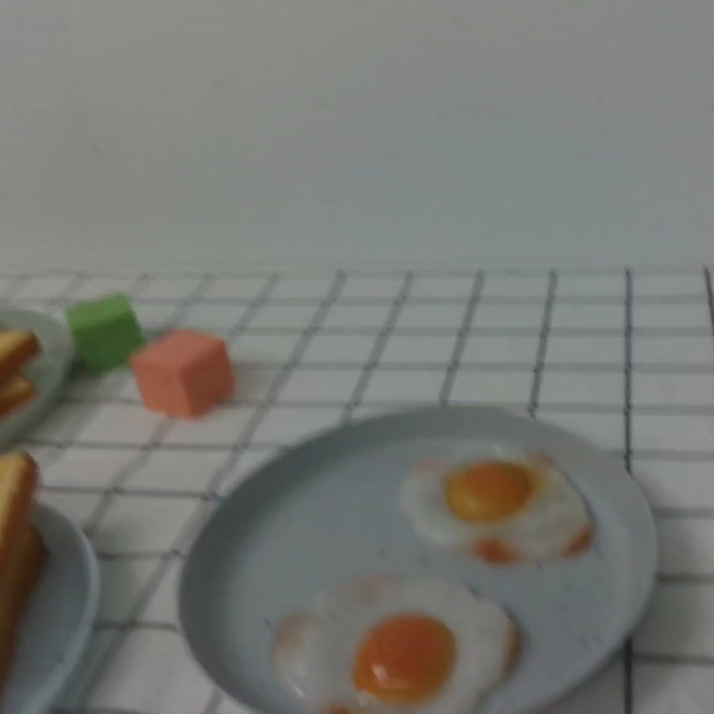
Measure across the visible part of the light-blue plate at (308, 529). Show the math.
True size ≈ 18.4 cm
Edge pixels: (186, 560), (656, 560)
Apparent size = 656 − 186 = 470 px
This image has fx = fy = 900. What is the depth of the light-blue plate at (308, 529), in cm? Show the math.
Depth = focal length × true size ÷ apparent size = 900 × 18.4 ÷ 470 = 35.2 cm
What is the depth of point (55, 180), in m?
0.628
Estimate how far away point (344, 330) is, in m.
0.547
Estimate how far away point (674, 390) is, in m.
0.457
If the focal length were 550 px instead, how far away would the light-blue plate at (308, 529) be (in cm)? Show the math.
Depth = focal length × true size ÷ apparent size = 550 × 18.4 ÷ 470 = 21.5 cm
